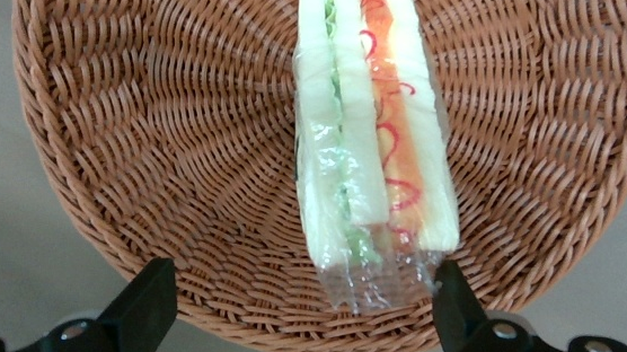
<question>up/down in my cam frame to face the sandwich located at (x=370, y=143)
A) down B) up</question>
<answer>B</answer>
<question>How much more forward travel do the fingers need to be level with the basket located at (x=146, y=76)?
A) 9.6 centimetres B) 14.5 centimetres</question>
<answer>A</answer>
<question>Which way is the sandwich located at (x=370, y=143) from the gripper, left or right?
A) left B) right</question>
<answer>B</answer>
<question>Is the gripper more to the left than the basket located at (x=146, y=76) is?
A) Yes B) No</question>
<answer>B</answer>
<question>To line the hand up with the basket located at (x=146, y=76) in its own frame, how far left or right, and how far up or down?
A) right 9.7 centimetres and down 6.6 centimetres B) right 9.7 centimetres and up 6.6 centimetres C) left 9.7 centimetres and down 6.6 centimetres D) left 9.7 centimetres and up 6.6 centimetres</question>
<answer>D</answer>
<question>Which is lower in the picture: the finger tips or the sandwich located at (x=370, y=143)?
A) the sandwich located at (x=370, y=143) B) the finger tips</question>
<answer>B</answer>
